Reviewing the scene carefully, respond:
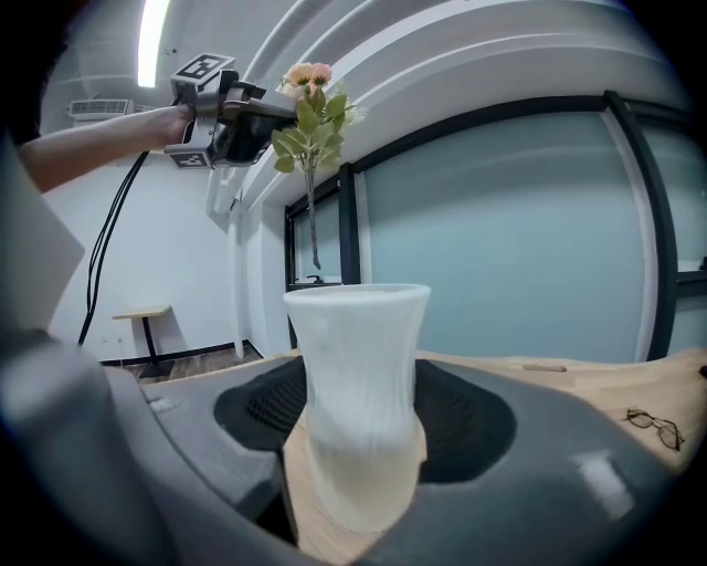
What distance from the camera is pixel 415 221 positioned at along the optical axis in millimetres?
870

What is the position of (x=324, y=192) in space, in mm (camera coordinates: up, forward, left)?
(699, 1252, 251)

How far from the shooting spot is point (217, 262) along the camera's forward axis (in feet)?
6.497

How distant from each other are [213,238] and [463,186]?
2.839 metres

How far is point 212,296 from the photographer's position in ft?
6.365

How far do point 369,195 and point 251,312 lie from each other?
1923 mm

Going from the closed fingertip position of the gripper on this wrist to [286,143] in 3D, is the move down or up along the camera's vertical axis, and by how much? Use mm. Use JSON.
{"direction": "up", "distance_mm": 216}

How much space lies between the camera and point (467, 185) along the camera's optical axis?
2.183ft

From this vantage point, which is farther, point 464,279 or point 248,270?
point 248,270

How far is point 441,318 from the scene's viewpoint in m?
0.798

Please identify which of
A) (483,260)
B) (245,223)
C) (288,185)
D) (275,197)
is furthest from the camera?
(245,223)

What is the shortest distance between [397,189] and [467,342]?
36.75 inches

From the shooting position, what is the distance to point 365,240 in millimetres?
1109

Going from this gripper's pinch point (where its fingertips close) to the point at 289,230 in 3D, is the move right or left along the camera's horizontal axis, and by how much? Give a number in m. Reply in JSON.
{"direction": "left", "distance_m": 0.688}

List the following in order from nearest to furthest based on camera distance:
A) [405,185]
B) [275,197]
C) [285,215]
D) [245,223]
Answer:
[405,185] → [275,197] → [285,215] → [245,223]

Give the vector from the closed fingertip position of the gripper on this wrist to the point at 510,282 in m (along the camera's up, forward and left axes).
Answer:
(0.039, 0.468, -0.686)

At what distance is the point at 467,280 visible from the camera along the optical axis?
70.6cm

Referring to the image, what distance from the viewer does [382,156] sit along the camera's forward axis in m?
0.921

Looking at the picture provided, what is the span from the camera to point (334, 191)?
120.8 cm

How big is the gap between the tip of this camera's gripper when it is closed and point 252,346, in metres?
2.644

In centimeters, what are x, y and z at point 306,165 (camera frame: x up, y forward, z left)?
(13.8, 17.5, 5.9)

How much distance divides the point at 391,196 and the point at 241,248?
2040 millimetres

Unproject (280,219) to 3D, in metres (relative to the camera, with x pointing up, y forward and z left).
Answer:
(0.644, 1.652, 0.808)

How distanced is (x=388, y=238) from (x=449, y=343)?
0.687m

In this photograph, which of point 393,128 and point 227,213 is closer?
point 393,128

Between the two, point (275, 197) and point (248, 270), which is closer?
point (275, 197)

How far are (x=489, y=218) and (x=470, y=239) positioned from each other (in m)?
0.136
